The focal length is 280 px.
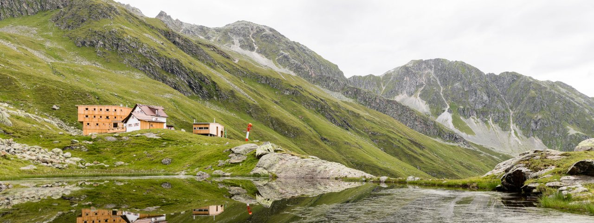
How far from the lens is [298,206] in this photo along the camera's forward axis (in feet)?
71.3

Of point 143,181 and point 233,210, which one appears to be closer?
point 233,210

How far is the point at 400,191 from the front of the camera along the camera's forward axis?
3591 centimetres

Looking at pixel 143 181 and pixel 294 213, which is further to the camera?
pixel 143 181

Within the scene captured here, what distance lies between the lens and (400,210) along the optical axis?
20391 millimetres

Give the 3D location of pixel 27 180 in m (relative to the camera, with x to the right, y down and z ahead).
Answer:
(-38.25, 9.78, 40.06)

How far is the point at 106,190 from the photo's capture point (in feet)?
91.2

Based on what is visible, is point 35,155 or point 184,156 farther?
point 184,156

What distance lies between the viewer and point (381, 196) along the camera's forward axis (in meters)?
29.7

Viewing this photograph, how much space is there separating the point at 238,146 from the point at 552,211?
64682mm

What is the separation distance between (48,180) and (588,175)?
64.3 metres

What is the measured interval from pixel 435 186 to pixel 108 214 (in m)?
43.6

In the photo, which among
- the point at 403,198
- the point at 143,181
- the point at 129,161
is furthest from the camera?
the point at 129,161

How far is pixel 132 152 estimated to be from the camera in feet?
247

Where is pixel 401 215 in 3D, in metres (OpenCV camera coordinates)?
(6.70, 6.70, 18.14)

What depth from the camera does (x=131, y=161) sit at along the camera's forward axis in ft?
228

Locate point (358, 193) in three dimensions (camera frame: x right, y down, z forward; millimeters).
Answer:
(7103, 9408, 32594)

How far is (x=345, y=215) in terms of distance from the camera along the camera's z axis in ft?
59.2

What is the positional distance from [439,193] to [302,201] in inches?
712

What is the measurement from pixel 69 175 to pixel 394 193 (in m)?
51.7

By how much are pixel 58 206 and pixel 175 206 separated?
23.4ft

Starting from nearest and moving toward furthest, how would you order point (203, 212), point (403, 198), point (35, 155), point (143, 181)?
point (203, 212)
point (403, 198)
point (143, 181)
point (35, 155)

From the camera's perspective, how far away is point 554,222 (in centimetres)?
1462
